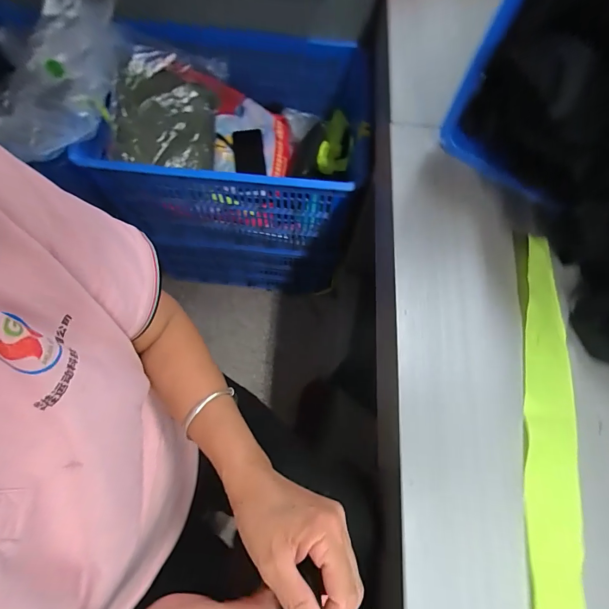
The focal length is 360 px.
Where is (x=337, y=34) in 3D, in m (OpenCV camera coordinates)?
(0.070, -0.579, 0.775)

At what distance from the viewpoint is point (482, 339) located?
579 mm

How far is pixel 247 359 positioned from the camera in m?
1.146

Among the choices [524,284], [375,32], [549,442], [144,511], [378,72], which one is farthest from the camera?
[378,72]

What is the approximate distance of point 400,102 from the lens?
34.89 inches

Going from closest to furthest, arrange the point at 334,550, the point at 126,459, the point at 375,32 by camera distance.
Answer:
1. the point at 334,550
2. the point at 126,459
3. the point at 375,32

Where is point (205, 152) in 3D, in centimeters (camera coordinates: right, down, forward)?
(-23.8, -36.6, 86.9)

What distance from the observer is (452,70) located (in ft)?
2.710

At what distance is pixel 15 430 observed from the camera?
21.8 centimetres

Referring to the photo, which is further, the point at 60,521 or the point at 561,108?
the point at 561,108

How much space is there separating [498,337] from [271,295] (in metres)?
0.814

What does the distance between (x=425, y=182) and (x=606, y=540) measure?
561 millimetres

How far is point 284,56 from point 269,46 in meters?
0.041

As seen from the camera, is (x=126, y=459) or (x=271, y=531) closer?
(x=271, y=531)

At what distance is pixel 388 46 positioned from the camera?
77.3cm

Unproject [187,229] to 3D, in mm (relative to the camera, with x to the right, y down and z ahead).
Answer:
(-303, -194, 932)

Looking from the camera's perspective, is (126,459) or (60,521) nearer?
(60,521)

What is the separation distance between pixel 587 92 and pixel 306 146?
71.6 centimetres

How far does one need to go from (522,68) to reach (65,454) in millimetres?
557

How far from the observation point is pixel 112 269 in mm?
303

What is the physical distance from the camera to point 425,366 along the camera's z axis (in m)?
0.629

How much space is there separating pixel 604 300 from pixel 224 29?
35.72 inches

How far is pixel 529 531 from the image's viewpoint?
0.411 meters
